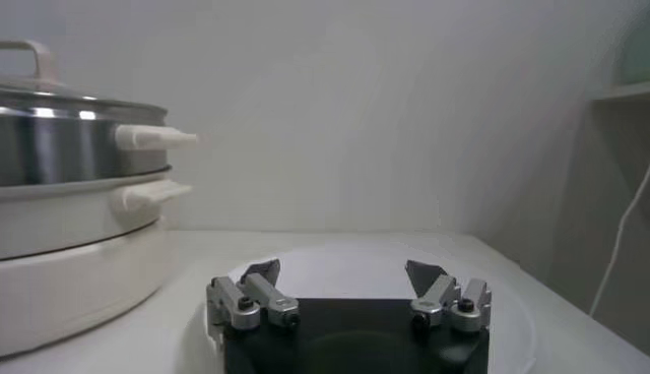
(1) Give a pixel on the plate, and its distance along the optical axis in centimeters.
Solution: (x=355, y=264), 45.3 cm
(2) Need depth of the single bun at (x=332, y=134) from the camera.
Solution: Not in frame
